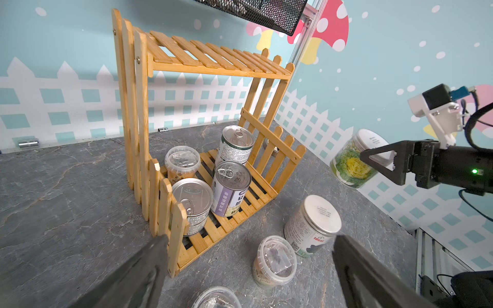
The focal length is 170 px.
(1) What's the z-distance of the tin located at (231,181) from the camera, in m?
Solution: Roughly 0.331 meters from the viewpoint.
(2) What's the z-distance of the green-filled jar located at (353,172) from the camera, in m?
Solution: Roughly 0.367 meters from the viewpoint.
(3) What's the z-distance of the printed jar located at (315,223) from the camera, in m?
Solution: Roughly 0.327 meters from the viewpoint.
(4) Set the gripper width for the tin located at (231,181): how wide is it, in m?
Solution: I'd estimate 0.064 meters.
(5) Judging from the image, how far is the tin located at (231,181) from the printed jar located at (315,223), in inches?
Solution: About 7.0 inches apart.
